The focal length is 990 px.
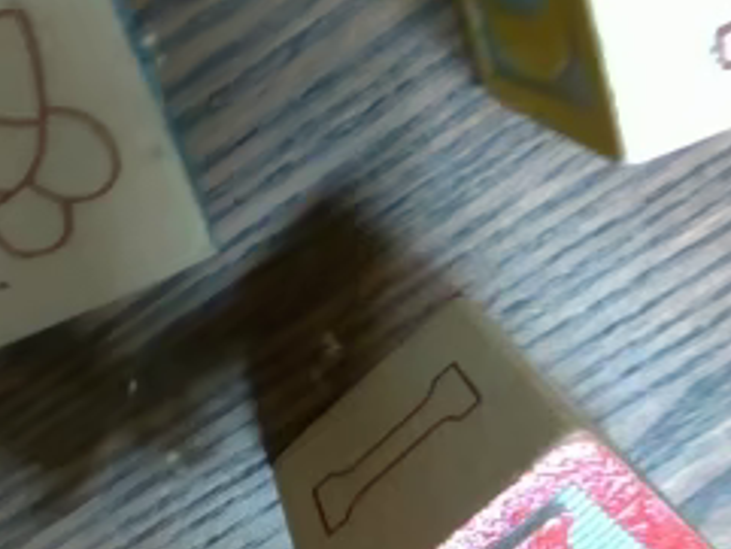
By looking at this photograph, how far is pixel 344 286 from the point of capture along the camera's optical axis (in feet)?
0.354

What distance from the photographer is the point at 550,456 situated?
87mm

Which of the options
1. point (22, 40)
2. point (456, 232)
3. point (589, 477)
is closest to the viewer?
point (22, 40)

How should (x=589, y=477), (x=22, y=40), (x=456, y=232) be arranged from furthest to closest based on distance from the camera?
(x=456, y=232)
(x=589, y=477)
(x=22, y=40)

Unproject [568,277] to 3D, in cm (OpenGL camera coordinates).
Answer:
(2.1, 0.0, -11.4)

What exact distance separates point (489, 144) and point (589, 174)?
0.012 m

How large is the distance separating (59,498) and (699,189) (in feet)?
0.255

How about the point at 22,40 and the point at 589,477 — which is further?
the point at 589,477

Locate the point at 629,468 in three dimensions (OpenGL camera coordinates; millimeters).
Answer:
(22, -16, -88)

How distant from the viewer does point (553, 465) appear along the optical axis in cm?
8.7

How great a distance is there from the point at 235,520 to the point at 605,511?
0.146 feet

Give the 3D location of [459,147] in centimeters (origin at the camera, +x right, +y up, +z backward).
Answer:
(0.9, 1.3, -10.6)

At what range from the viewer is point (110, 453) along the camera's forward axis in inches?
4.25

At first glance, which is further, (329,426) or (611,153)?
(329,426)

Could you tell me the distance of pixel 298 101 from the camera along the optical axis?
100 millimetres

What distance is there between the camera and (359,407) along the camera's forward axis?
0.109m

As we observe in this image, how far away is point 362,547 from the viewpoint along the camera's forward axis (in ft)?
0.310

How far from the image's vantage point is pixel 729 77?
0.076 meters

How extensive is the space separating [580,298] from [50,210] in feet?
0.218

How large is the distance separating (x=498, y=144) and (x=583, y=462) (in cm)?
3.5

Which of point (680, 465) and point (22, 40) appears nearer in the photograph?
point (22, 40)

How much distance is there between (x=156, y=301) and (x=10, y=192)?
3.8cm

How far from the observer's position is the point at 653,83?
0.075 metres
